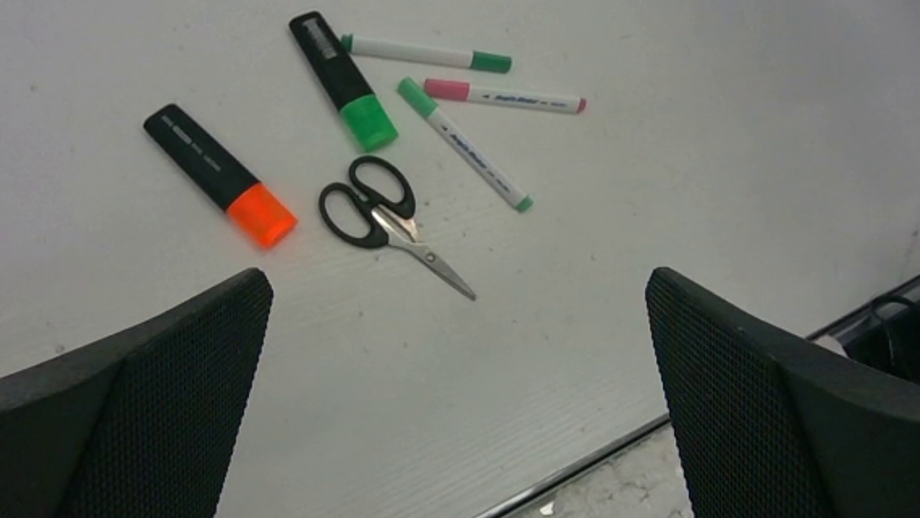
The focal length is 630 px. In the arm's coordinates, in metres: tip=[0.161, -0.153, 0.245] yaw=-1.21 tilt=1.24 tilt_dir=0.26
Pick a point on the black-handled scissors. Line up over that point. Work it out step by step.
Black-handled scissors: at (390, 217)
Spot straight below the gripper: (347, 403)
Error right in the picture ≈ 0.018 m
Error up in the picture ≈ 0.113 m
Picture right, in the arm's axes = (cos(yaw), sin(yaw)) = (cos(-1.21), sin(-1.21)) = (0.353, -0.936)
Picture up, in the arm's axes = (-sin(yaw), cos(yaw)) = (0.936, 0.353)
Move = error right × picture right + error up × picture up = 0.018 × (0.353, -0.936) + 0.113 × (0.936, 0.353) = (0.112, 0.023) m
New position = tip + move = (0.161, -0.153) + (0.112, 0.023) = (0.273, -0.130) m
Distance to move = √(0.112² + 0.023²) = 0.114 m
Lined up to begin with (within 0.02 m)? 0.114 ≥ 0.02, so no
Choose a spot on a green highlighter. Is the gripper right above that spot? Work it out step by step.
Green highlighter: at (340, 76)
Spot straight below the gripper: (347, 403)
Error right in the picture ≈ -0.022 m
Error up in the picture ≈ 0.201 m
Picture right, in the arm's axes = (cos(yaw), sin(yaw)) = (cos(-1.21), sin(-1.21)) = (0.353, -0.936)
Picture up, in the arm's axes = (-sin(yaw), cos(yaw)) = (0.936, 0.353)
Move = error right × picture right + error up × picture up = -0.022 × (0.353, -0.936) + 0.201 × (0.936, 0.353) = (0.180, 0.092) m
New position = tip + move = (0.161, -0.153) + (0.180, 0.092) = (0.341, -0.061) m
Distance to move = √(0.180² + 0.092²) = 0.202 m
Lined up (within 0.02 m)? 0.202 ≥ 0.02, so no
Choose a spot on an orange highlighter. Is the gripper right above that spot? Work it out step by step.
Orange highlighter: at (222, 177)
Spot straight below the gripper: (347, 403)
Error right in the picture ≈ -0.082 m
Error up in the picture ≈ 0.122 m
Picture right, in the arm's axes = (cos(yaw), sin(yaw)) = (cos(-1.21), sin(-1.21)) = (0.353, -0.936)
Picture up, in the arm's axes = (-sin(yaw), cos(yaw)) = (0.936, 0.353)
Move = error right × picture right + error up × picture up = -0.082 × (0.353, -0.936) + 0.122 × (0.936, 0.353) = (0.085, 0.120) m
New position = tip + move = (0.161, -0.153) + (0.085, 0.120) = (0.246, -0.033) m
Distance to move = √(0.085² + 0.120²) = 0.147 m
Lined up (within 0.02 m)? 0.147 ≥ 0.02, so no
